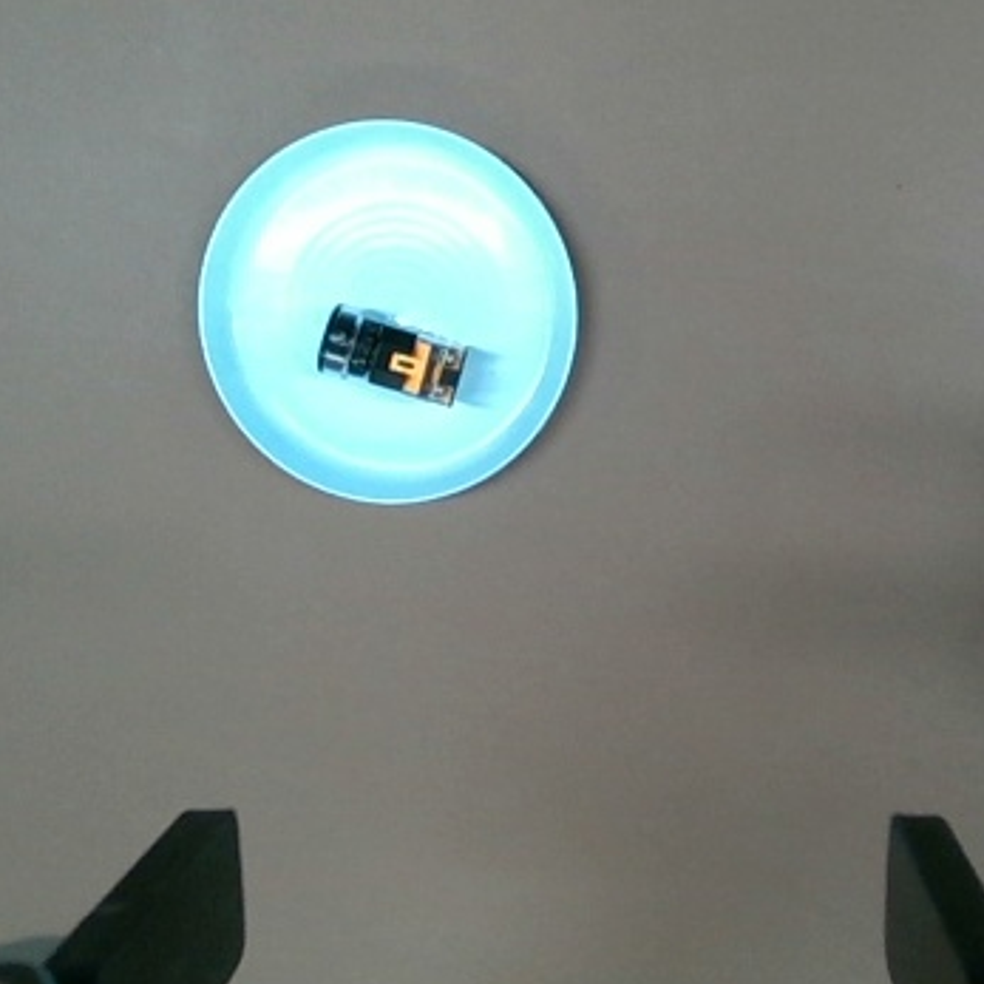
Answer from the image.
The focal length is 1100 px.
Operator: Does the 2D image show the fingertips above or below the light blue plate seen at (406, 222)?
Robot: Below
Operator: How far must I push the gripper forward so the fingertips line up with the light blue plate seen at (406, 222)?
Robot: 0.389 metres
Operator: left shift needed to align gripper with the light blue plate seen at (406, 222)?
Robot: Yes
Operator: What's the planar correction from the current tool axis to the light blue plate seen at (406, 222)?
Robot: Left 0.101 metres, up 0.145 metres
